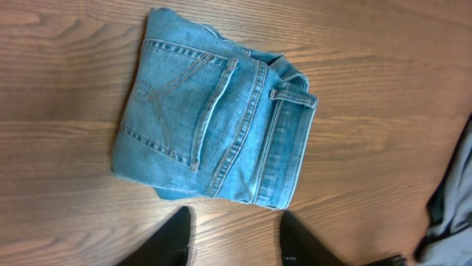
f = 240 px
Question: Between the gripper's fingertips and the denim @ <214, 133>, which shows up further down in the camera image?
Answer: In the camera image, the gripper's fingertips appear further down.

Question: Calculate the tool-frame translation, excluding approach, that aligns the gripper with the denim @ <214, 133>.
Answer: Shift 2.4cm left and 4.2cm down.

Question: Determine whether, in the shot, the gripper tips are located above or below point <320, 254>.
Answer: The gripper tips appear above point <320, 254> in the shot.

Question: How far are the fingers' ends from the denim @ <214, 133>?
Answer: 16.9cm from the fingertips.

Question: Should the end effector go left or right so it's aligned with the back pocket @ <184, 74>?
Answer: Left, as far as I can tell.

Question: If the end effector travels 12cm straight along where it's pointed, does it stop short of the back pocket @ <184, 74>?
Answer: yes

